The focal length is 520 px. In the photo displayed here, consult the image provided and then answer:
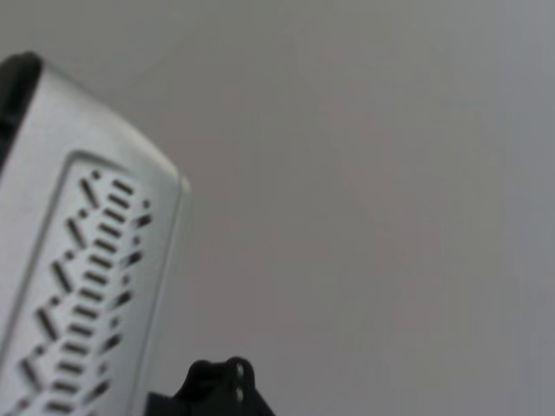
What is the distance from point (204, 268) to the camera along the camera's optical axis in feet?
1.826

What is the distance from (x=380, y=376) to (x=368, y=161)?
0.781ft

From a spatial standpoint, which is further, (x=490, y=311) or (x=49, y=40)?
(x=49, y=40)

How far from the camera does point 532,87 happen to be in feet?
2.074

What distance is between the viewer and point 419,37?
2.277 feet

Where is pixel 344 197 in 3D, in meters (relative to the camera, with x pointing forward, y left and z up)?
(0.587, -0.069, 0.014)

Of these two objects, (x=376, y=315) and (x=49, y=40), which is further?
(x=49, y=40)

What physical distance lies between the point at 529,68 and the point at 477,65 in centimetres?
6.0

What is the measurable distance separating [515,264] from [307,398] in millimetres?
248

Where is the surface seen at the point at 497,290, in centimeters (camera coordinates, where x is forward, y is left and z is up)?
(52.8, -21.3, -8.1)

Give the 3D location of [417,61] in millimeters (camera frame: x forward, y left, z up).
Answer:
(671, -170, 188)

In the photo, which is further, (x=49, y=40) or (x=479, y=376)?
(x=49, y=40)

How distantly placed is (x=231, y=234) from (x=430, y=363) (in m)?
0.240

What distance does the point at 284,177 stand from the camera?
1.971 feet

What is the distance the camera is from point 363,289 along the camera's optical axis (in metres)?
0.540

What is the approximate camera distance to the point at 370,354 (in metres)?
0.511

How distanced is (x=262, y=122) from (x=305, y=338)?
272 millimetres

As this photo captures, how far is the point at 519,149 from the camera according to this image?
59.5 centimetres

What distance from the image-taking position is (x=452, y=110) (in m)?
0.629

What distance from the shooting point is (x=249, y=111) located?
2.165 feet

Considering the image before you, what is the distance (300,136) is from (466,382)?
0.322 m
